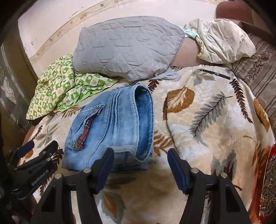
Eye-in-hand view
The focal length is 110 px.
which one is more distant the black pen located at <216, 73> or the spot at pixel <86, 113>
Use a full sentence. Between the spot at pixel <86, 113> and the black pen located at <216, 73>, the one that lies farther from the camera is the black pen located at <216, 73>.
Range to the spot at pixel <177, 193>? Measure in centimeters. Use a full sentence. From where the picture was taken, the spot at pixel <177, 193> is about 14.5 cm away.
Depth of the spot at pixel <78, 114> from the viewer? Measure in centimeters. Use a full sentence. The spot at pixel <78, 114> appears at a camera distance of 25.0 cm.
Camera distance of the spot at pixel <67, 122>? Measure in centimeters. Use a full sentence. The distance from the camera to the spot at pixel <67, 122> is 36.0 cm.
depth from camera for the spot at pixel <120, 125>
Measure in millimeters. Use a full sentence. Looking through the camera, the spot at pixel <120, 125> is about 200 mm away.
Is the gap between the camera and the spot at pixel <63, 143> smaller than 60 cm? yes
